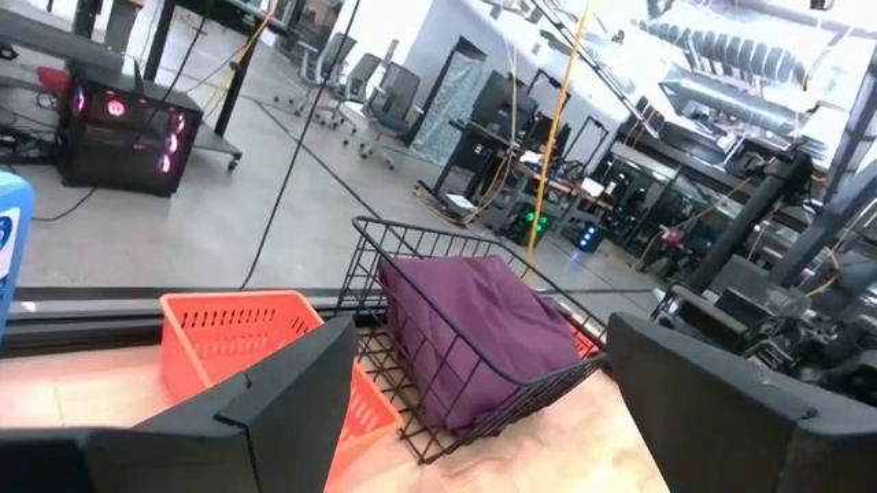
[request] What distance is the maroon cloth seen at <510, 323> from the camera at? Measure in cm.
[reply] 48.3 cm
[request] does the tool need to go right to center on the maroon cloth seen at <510, 323>
(yes/no)
[reply] yes
